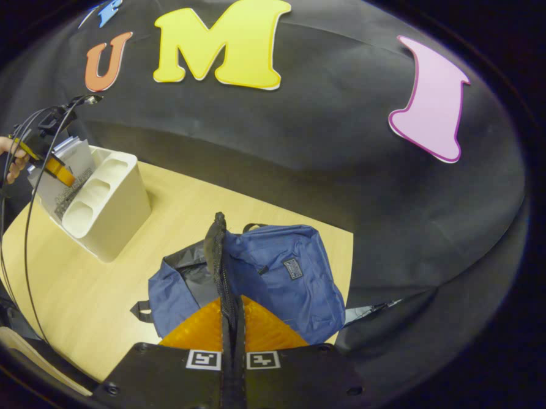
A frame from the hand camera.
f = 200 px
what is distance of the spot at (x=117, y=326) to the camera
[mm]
roughly 237 millimeters
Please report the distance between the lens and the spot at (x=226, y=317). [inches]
roughly 3.8 inches
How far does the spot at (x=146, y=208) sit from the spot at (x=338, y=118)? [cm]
roughly 50.4 centimeters
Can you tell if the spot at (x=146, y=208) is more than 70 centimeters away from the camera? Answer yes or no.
no
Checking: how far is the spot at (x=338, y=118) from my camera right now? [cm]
roughly 32.0 centimeters
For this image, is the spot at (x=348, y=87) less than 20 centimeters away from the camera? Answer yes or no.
no
